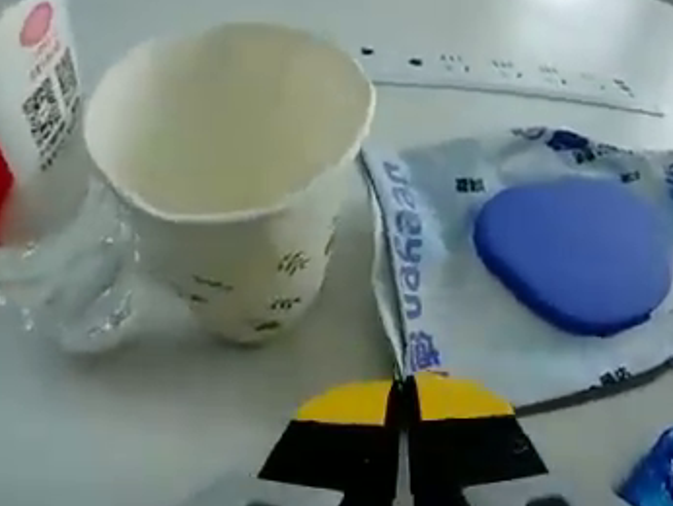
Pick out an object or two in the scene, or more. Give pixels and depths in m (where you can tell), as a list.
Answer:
- white power strip (518,74): 0.257 m
- clear pouch (576,250)
- paper cup (236,201)

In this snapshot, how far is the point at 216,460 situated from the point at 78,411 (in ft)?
0.171

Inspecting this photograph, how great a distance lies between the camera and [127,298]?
0.137 meters

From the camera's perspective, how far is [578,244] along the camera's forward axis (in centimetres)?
15.3

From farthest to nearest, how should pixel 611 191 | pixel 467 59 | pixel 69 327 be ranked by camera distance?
pixel 467 59 > pixel 611 191 > pixel 69 327

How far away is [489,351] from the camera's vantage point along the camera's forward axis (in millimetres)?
131

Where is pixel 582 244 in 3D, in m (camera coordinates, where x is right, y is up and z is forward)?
(0.104, 0.001, 0.153)

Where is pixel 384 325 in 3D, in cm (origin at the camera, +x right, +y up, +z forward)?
(1.5, -2.4, 13.1)

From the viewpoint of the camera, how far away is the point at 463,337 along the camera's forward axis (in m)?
0.135

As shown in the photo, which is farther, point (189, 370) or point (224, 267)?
point (189, 370)

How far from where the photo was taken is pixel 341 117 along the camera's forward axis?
0.324 feet

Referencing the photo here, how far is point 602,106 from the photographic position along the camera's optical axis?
0.248 meters

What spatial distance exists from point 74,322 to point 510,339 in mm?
152

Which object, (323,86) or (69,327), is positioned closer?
(323,86)

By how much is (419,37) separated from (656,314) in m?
0.250

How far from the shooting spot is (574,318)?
13.3 centimetres

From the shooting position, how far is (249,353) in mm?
134

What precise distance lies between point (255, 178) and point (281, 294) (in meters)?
0.047
